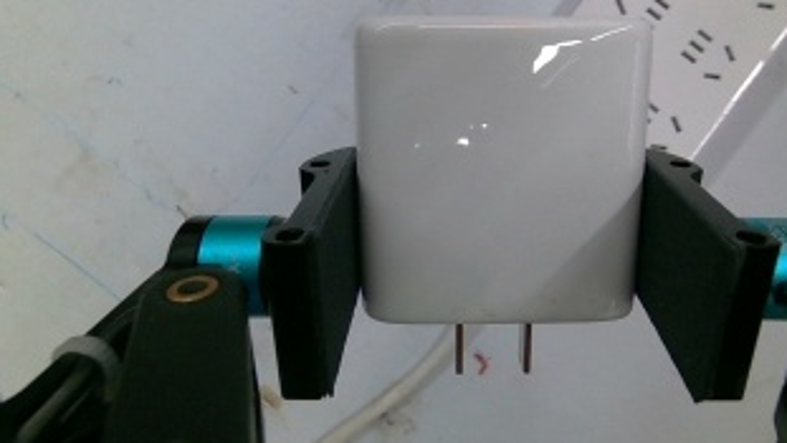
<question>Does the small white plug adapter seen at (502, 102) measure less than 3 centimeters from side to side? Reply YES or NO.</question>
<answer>NO</answer>
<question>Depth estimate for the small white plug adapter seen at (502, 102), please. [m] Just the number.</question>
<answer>0.093</answer>
